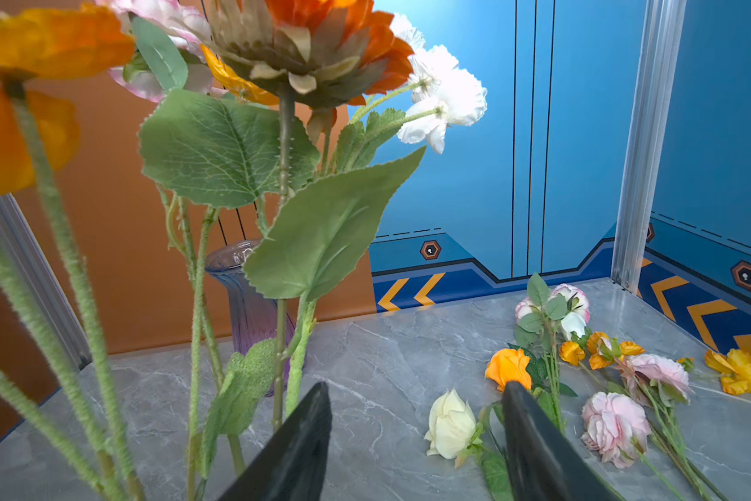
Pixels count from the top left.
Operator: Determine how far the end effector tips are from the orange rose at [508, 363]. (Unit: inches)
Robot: Around 15.6 inches to the orange rose at [508, 363].
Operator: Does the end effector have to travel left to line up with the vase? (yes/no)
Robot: yes
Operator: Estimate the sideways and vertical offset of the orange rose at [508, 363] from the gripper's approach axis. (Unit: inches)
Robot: It's 5.5 inches to the right and 11.1 inches down.
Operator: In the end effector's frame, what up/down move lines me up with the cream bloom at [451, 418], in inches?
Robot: Move the gripper 11.2 inches down.
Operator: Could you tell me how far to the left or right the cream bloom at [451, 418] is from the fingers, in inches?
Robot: 1.9 inches to the right.
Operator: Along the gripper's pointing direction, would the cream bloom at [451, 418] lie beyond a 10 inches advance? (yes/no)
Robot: no
